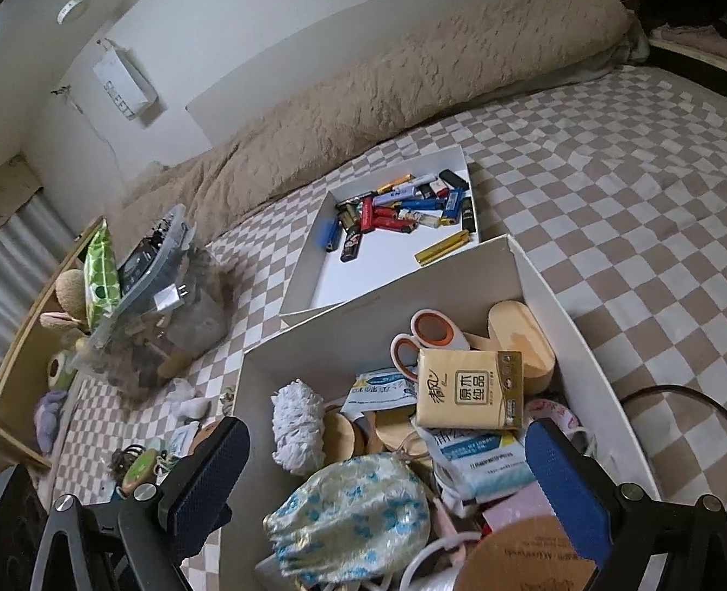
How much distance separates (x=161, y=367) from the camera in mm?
574

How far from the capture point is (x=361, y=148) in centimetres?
78.8

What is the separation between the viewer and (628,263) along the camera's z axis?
0.276 m

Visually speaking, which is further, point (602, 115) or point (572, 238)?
point (602, 115)

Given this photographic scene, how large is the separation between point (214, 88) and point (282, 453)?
1.168 meters

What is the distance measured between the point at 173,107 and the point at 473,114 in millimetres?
1010

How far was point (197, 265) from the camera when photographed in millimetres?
583

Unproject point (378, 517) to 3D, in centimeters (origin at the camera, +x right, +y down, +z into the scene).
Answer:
(0.7, 13.6, 17.4)

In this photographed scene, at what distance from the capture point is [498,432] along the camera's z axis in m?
0.208

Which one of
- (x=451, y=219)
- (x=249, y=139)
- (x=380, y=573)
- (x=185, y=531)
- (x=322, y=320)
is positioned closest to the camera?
(x=185, y=531)

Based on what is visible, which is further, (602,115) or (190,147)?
(190,147)

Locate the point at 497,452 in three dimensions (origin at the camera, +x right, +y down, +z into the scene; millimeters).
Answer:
(88, 103, 192)

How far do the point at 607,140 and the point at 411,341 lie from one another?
0.500 meters

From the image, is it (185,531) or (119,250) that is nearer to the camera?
(185,531)

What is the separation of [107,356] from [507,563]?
0.694 meters

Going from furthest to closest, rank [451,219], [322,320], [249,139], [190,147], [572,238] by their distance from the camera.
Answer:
1. [190,147]
2. [249,139]
3. [451,219]
4. [572,238]
5. [322,320]

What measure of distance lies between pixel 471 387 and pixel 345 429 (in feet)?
0.401

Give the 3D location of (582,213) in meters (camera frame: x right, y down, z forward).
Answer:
(0.274, -0.111, 0.354)

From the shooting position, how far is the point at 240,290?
644mm

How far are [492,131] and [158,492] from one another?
734mm

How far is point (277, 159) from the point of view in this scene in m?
0.835

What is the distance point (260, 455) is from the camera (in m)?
0.255

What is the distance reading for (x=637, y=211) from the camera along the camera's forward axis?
1.009ft
